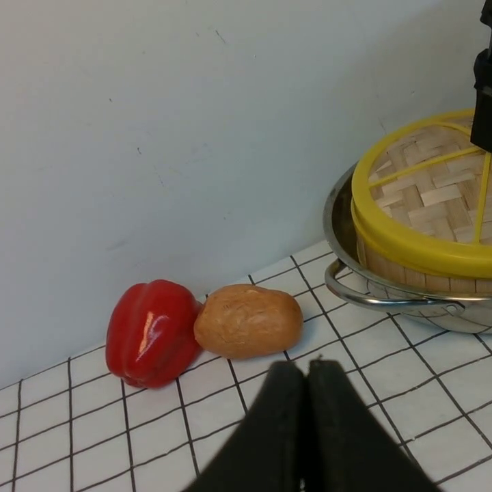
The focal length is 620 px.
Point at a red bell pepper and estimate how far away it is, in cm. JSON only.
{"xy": [150, 350], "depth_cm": 51.4}
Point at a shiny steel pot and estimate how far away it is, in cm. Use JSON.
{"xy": [482, 313], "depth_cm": 45.3}
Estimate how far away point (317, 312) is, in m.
0.56
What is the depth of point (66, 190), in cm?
53.0
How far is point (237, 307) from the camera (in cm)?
50.6
